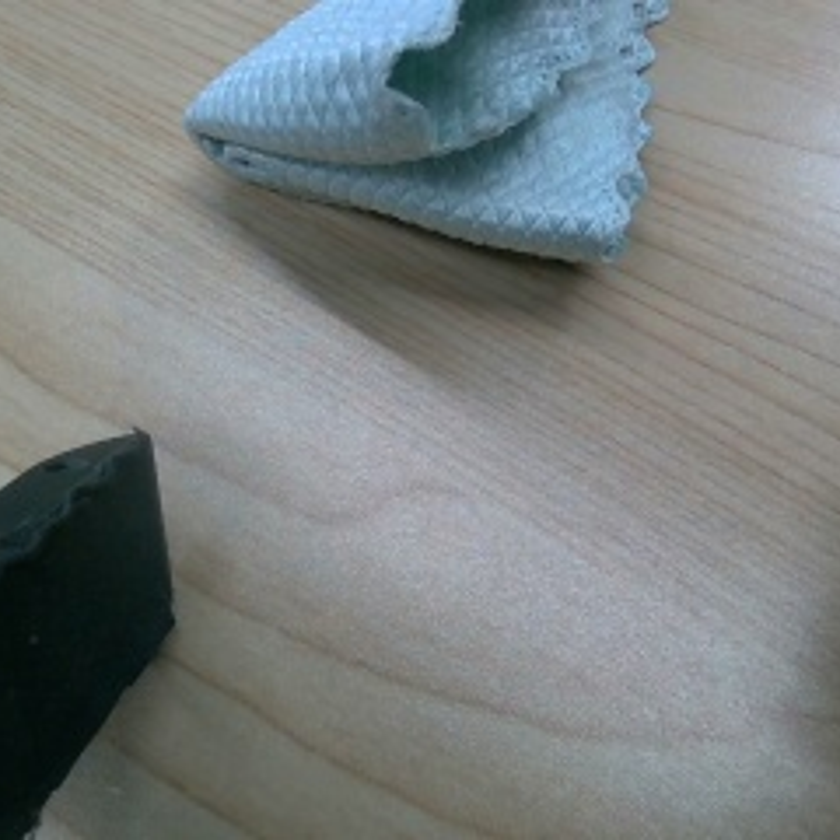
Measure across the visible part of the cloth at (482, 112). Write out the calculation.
Real size ≈ 6.4 cm
Endpoints: (220, 78), (650, 135)
Size in pixels = √((650 − 220)² + (135 − 78)²) = 434 px
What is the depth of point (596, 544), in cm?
9.5
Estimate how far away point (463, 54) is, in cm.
9.3
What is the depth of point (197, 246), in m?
0.117
